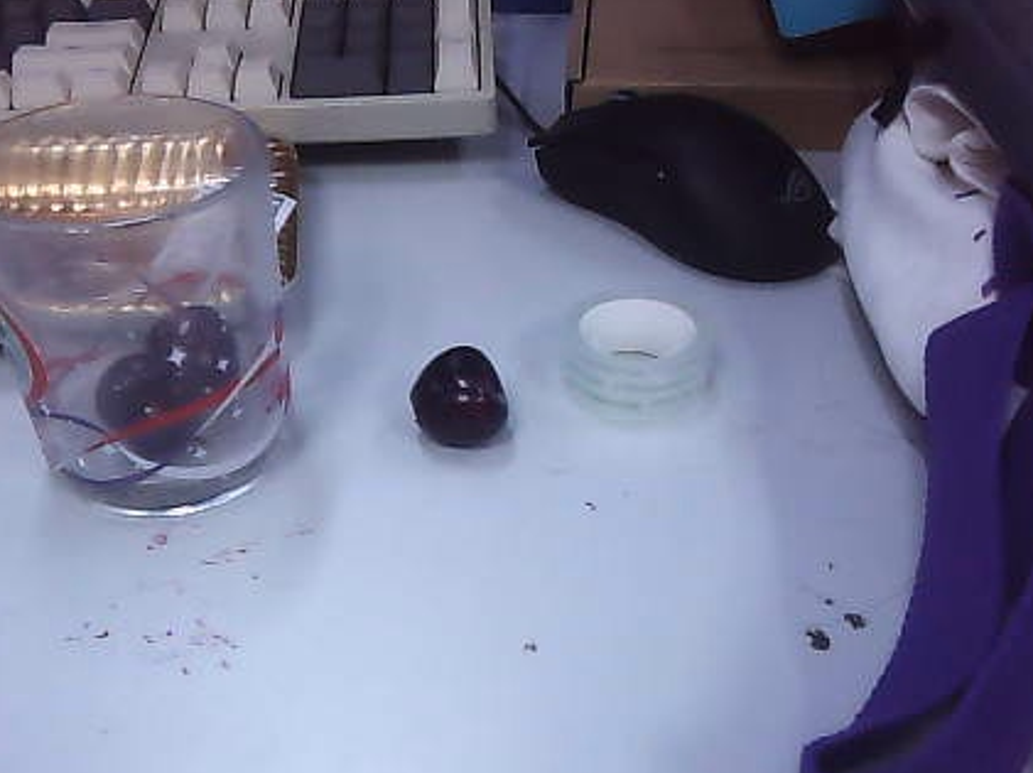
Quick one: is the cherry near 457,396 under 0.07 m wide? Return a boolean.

True

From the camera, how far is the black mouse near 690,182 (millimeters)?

Around 398 mm.

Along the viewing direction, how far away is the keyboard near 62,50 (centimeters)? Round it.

I'd say 47 cm.

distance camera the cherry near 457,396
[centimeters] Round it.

It's roughly 32 cm from the lens.

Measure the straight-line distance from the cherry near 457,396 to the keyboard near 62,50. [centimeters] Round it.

Roughly 28 cm.

